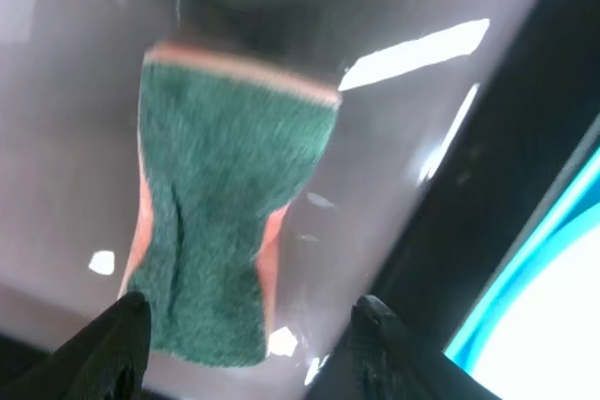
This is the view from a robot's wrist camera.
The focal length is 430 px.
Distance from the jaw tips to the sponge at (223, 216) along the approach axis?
31mm
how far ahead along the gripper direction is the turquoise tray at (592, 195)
41mm
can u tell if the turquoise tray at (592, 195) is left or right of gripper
right
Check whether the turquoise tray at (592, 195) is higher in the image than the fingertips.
yes
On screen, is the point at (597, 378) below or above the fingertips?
below
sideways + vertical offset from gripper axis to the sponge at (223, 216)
left by 7mm; up by 6mm
